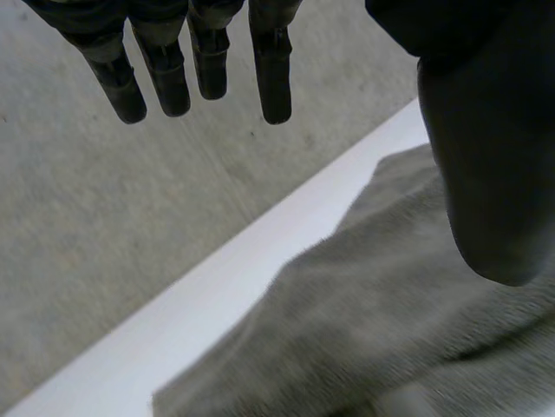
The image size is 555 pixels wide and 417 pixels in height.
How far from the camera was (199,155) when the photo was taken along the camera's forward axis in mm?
654

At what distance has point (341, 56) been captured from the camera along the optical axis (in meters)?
0.79

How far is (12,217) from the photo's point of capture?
52.6 centimetres

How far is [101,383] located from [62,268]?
0.21m

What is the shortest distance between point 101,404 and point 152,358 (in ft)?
0.24

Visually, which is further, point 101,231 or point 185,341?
point 101,231

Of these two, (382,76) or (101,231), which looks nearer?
(101,231)

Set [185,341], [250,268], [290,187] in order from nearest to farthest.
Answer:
[185,341] < [250,268] < [290,187]

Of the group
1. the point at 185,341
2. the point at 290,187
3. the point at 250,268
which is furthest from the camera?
the point at 290,187

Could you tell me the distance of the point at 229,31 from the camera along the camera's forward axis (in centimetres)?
66.8

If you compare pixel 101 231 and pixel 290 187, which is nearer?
pixel 101 231

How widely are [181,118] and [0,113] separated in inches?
10.70

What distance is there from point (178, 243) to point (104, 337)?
0.666 ft

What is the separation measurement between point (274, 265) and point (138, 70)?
1.368 feet

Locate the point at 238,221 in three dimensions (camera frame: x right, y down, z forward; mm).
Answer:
(-82, 20, 697)

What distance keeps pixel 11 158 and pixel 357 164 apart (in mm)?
589

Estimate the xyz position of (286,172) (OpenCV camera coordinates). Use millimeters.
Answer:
(18, -85, 743)

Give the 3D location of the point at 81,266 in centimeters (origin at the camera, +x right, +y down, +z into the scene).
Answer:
(-33.3, 9.3, 57.3)

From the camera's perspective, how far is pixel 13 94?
51.8 cm

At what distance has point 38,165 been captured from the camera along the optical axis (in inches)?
21.17

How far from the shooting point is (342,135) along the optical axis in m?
0.81

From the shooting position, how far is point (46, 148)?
0.54m

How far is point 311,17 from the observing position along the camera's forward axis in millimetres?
750
